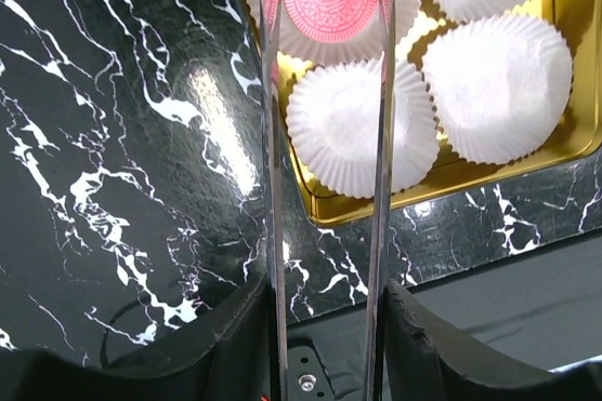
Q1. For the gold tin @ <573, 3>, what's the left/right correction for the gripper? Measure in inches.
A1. right 5.1

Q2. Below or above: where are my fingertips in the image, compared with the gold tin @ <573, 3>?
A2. below

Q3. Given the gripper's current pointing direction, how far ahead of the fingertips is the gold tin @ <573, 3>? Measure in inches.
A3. 6.2

